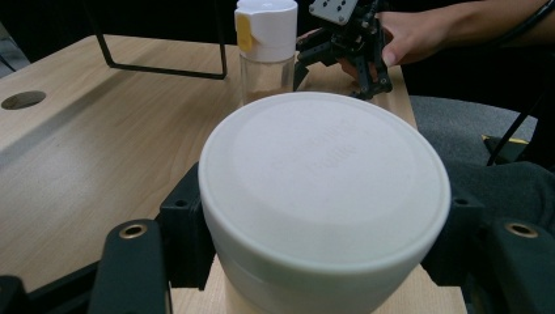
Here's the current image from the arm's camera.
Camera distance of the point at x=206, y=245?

3.1 in

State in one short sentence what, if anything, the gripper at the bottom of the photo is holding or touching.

The gripper is holding a round white container between its black jaws.

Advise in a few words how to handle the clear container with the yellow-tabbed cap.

Grip gently and keep upright.

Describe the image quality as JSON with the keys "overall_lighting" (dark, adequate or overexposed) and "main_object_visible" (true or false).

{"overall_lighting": "adequate", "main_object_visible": true}

